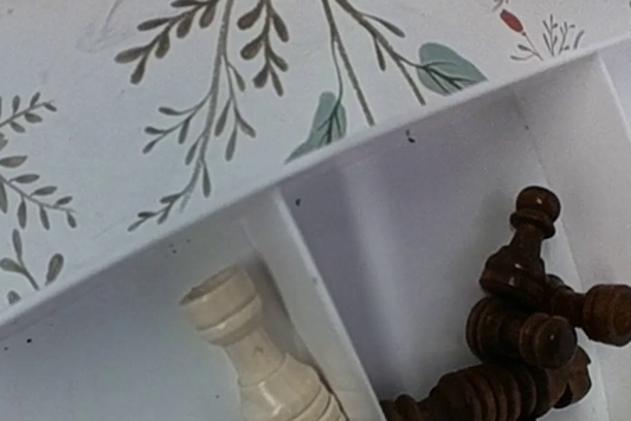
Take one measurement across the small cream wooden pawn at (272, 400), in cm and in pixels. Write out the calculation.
Physical span ≈ 1.7 cm
Opposite edges: (245, 420), (315, 371)
Apparent span = √((315 − 245)² + (420 − 371)²) = 85 px
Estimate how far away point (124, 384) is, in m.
0.092
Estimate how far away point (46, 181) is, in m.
0.087
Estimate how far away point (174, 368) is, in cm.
9.4
